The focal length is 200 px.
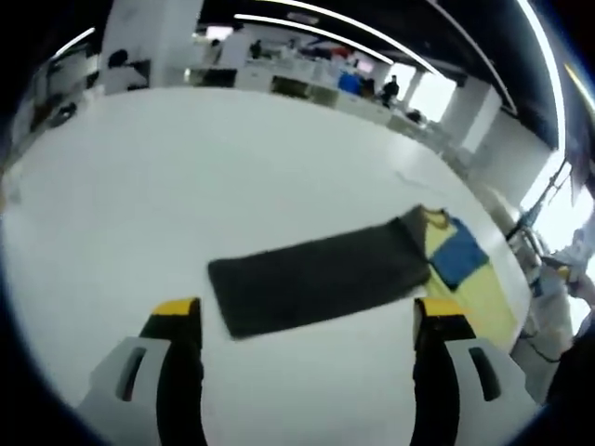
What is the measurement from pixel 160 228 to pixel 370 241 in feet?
0.972

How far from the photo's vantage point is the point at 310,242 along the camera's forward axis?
25.7 cm

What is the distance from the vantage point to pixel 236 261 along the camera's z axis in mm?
206

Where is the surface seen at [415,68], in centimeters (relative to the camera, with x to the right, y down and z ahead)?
(332.8, -455.2, 400.4)

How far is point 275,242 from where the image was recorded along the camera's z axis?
242 mm

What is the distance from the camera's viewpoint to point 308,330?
176 millimetres

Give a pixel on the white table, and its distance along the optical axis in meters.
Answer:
[186,185], 0.258 meters

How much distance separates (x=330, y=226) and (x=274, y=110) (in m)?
0.521

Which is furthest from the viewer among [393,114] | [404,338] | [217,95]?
[393,114]

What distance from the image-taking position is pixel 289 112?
62.4cm

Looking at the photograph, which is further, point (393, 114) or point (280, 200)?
point (393, 114)

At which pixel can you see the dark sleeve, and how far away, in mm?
[315,279], 219 mm

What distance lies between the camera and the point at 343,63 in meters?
4.527

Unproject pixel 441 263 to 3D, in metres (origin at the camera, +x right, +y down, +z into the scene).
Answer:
(0.255, 0.085, 0.302)

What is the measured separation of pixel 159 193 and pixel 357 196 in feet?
1.129

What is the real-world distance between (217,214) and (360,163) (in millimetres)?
380

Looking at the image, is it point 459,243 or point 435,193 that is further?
point 435,193

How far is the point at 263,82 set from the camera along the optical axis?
1.734 metres

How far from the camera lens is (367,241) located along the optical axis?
11.41 inches
